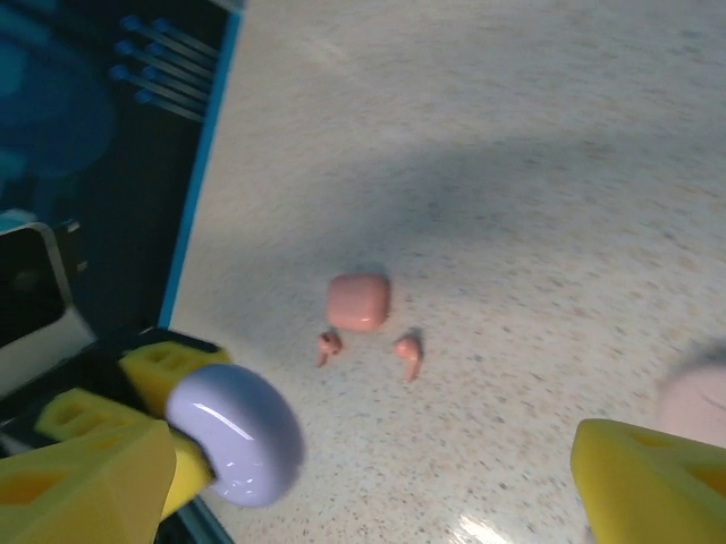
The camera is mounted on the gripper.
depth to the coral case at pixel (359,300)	34 cm
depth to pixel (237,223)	56 cm
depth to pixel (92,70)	62 cm
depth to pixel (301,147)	48 cm
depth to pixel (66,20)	60 cm
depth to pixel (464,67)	33 cm
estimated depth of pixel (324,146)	45 cm
